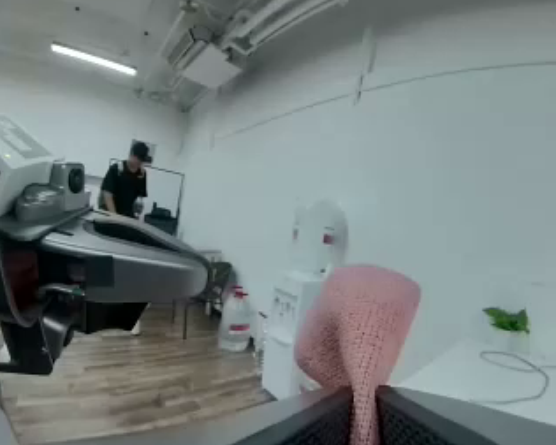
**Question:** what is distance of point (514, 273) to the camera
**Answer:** 31.9 inches

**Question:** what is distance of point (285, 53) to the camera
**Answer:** 107.6 inches

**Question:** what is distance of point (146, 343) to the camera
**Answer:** 86.8 inches

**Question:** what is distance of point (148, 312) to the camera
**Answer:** 115.5 inches

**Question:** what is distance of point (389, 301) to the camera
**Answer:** 4.4 inches

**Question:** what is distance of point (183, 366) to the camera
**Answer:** 76.0 inches

